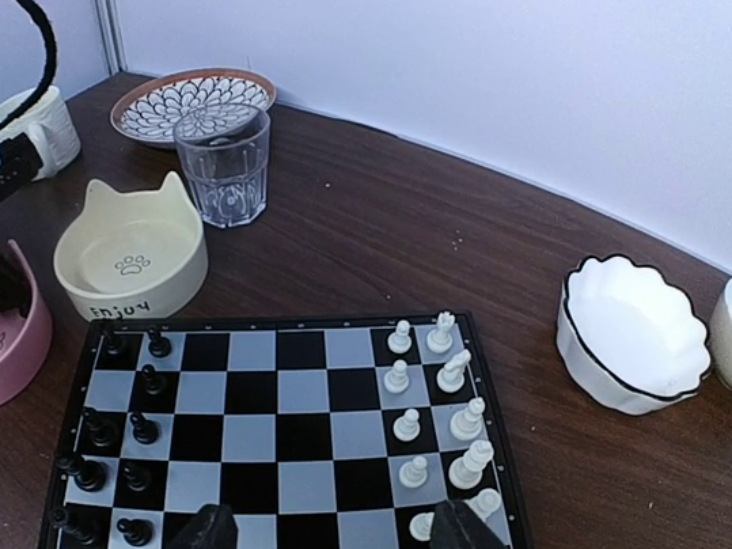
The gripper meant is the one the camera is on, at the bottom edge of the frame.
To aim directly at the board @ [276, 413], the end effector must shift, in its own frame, down.
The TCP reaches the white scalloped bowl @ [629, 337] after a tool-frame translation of 9.8 inches to the right, 3.4 inches down and 8.6 inches forward.
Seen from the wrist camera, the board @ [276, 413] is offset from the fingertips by 1.3 inches to the left.
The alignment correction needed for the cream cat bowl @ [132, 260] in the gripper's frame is 6.6 inches to the left and 1.7 inches down.
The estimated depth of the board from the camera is 10.7 inches.
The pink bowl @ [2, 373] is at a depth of 10.4 inches.
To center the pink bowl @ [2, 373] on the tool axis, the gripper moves 9.1 inches to the left and 3.1 inches down.
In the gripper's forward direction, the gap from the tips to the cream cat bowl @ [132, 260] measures 11.0 inches.
